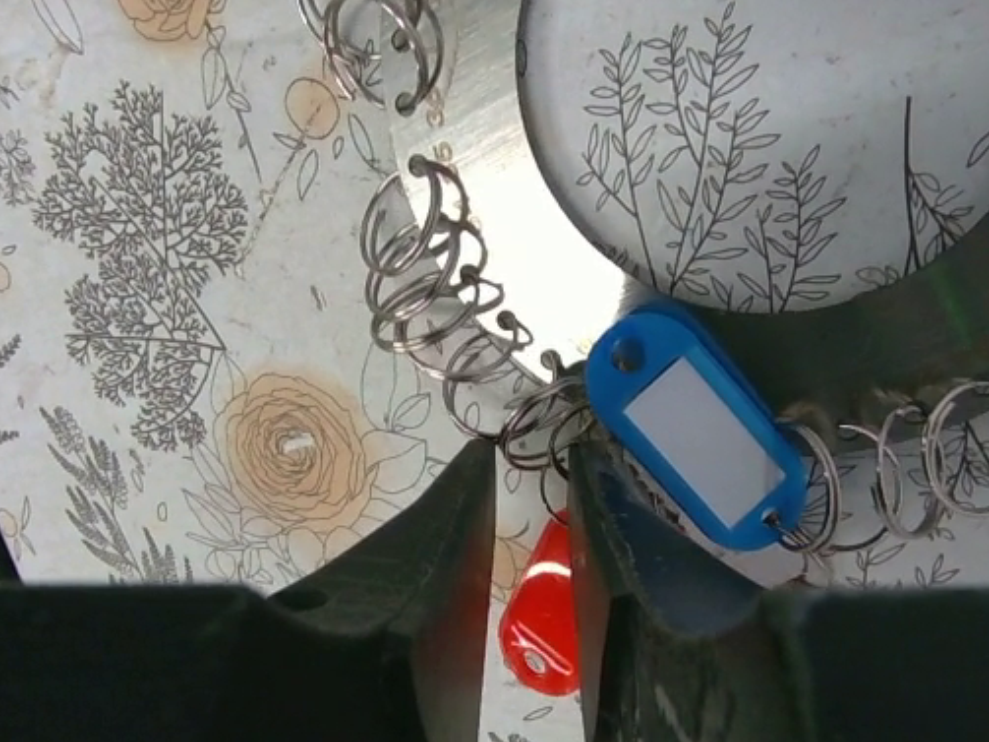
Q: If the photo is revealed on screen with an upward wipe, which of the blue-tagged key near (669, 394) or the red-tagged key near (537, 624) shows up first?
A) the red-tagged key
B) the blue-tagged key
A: A
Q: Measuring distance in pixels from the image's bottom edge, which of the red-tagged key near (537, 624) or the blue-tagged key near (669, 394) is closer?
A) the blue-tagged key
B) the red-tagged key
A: B
